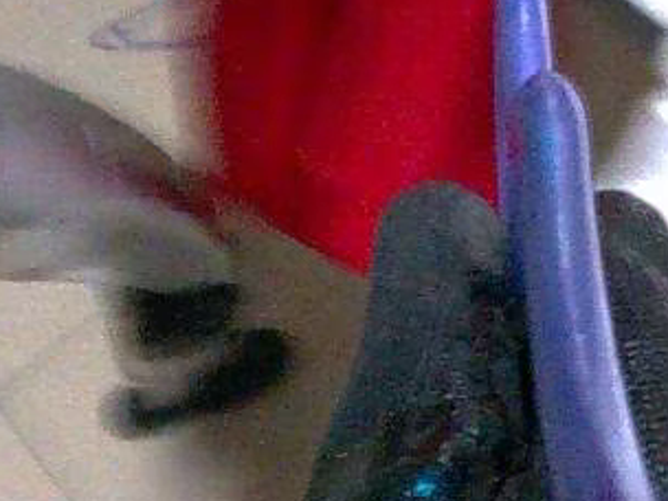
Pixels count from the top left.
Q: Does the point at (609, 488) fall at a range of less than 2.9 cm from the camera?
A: No
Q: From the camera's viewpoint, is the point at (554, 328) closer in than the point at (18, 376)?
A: Yes
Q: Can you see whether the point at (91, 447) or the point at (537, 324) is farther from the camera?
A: point at (91, 447)
